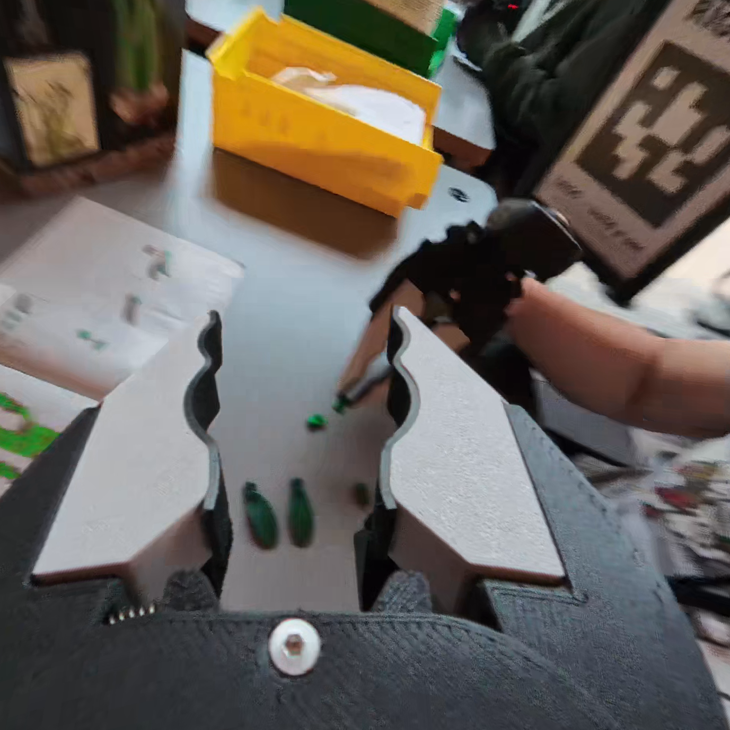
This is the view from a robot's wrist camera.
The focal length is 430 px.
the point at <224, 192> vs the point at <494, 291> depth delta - 14.8 cm
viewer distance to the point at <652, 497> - 39.7 cm
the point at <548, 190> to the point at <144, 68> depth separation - 31.3 cm
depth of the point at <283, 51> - 58.2 cm
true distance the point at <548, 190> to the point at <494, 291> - 45.5 cm
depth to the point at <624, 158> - 59.3 cm
